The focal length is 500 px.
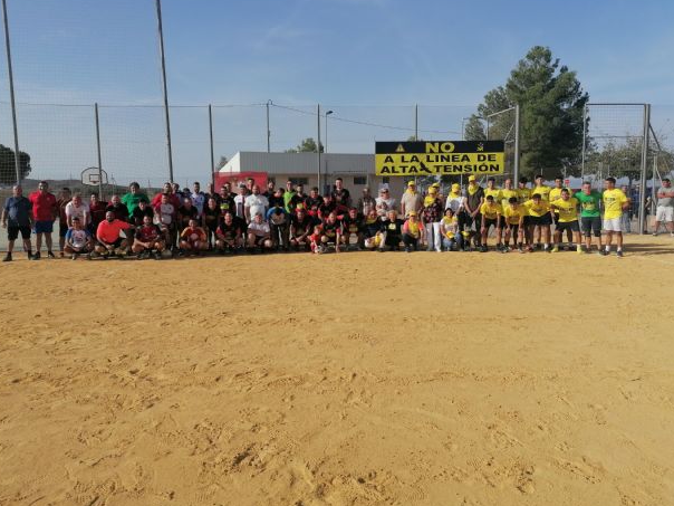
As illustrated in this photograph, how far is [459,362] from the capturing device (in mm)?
4504

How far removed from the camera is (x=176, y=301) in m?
7.08

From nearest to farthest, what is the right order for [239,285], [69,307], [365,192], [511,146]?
[69,307] < [239,285] < [365,192] < [511,146]

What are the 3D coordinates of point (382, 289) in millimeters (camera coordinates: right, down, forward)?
(692, 564, 7650)

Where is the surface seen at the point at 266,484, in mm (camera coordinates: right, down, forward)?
(-390, 1273, 2761)

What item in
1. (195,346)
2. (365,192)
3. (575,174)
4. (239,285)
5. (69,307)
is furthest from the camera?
(575,174)

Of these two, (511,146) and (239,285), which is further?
(511,146)

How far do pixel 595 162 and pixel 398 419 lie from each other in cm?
2274

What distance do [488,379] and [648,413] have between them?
1.13 metres

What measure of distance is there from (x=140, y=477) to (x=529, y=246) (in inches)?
441

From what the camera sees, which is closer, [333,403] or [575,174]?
[333,403]

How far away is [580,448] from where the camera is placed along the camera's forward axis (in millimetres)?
3057

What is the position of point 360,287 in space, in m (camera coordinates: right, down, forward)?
(0.38, 0.54, 7.83)

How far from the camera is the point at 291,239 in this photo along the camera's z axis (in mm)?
12804

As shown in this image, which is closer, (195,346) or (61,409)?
(61,409)

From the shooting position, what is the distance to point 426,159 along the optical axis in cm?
1502

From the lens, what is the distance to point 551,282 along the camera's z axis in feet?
26.7

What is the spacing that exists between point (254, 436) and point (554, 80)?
3855cm

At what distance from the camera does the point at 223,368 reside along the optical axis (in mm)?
4428

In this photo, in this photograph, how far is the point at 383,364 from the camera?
4465mm

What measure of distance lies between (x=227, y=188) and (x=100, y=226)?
120 inches

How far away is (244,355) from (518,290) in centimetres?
452

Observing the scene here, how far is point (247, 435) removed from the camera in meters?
3.28
